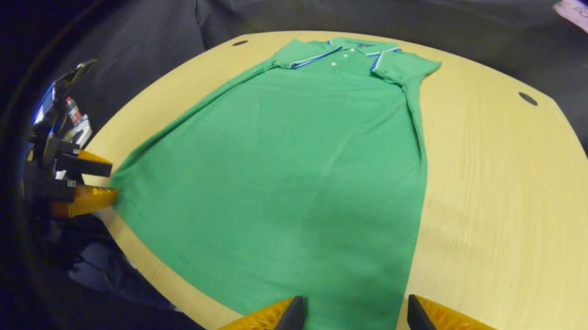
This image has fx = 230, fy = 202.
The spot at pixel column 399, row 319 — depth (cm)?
11.0
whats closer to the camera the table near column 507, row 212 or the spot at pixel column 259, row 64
table near column 507, row 212
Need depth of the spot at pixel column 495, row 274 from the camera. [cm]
10.8
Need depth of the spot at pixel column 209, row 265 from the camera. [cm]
16.9
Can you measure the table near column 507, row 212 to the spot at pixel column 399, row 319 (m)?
0.162
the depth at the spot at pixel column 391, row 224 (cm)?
16.3
